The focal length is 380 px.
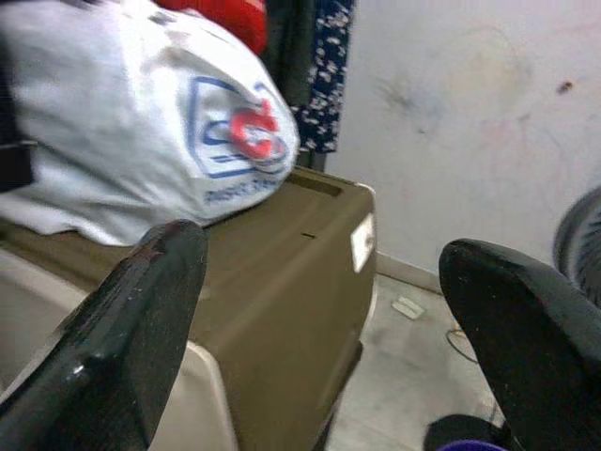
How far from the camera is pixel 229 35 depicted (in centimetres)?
45.9

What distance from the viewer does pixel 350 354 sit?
1.600 feet

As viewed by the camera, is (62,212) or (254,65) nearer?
(62,212)

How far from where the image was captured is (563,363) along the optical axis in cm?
6.0

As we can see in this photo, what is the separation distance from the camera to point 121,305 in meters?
0.061

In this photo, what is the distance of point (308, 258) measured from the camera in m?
0.353

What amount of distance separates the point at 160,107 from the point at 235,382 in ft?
0.727

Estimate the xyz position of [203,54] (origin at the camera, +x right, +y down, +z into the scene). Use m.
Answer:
(-0.089, -0.151, 0.336)

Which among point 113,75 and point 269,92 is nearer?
point 113,75

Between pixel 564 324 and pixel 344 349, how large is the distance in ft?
1.398

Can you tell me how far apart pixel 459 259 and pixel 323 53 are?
1176 millimetres

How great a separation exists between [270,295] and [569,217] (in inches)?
22.26

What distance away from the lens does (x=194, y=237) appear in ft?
0.305

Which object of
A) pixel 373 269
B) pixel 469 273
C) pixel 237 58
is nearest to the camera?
pixel 469 273

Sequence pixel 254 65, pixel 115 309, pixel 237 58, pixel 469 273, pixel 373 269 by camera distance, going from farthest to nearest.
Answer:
pixel 373 269 → pixel 254 65 → pixel 237 58 → pixel 469 273 → pixel 115 309

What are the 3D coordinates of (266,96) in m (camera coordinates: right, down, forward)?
(-0.039, -0.136, 0.398)

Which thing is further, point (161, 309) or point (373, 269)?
point (373, 269)

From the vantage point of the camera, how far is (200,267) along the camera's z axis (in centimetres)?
9.7

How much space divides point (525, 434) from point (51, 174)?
352mm

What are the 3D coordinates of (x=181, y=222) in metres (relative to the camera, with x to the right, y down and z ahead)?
(-0.030, -0.001, 0.093)

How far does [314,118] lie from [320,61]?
0.172 meters

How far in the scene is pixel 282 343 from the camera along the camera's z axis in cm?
30.6

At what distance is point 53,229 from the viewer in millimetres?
316
